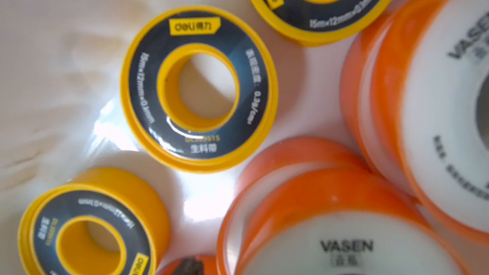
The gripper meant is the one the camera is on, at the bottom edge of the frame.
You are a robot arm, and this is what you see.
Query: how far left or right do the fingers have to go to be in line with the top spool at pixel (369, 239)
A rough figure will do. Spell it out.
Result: right by three centimetres
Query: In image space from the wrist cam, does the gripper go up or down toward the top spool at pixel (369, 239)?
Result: up
